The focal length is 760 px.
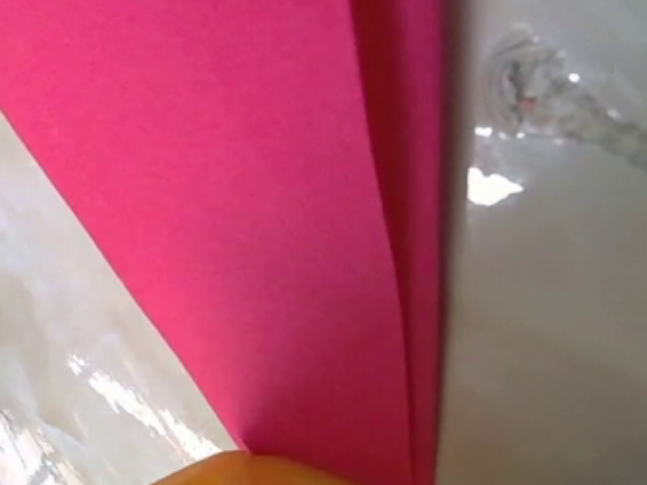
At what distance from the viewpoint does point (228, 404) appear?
3.52 inches

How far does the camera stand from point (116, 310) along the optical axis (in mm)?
101

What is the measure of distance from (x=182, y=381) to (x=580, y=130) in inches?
2.51

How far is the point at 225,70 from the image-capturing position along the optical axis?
0.067 metres

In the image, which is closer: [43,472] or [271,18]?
[271,18]

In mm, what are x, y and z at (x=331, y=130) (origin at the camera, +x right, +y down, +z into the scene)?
(1, -9, 63)

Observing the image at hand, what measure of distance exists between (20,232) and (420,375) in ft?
0.230

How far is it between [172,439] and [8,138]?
4.8cm

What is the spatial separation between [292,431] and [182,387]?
0.021m

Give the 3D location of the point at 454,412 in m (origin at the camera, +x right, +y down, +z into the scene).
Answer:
(0.011, 0.015, 0.069)

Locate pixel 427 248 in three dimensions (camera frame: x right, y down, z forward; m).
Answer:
(0.008, 0.000, 0.063)

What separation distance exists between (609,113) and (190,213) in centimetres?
4.4

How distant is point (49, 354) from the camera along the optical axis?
12.2cm

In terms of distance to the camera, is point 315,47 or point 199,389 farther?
point 199,389

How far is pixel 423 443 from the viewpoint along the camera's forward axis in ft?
0.238

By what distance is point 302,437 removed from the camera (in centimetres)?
8.3

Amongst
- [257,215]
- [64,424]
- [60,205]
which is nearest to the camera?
[257,215]

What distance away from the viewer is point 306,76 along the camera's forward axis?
6.2cm

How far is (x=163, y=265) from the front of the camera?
87 millimetres

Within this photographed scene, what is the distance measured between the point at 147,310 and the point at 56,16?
3.7cm

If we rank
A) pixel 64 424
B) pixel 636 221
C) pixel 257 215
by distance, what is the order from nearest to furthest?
1. pixel 636 221
2. pixel 257 215
3. pixel 64 424

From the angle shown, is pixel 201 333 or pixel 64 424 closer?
pixel 201 333

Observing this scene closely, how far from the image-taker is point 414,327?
0.067 meters
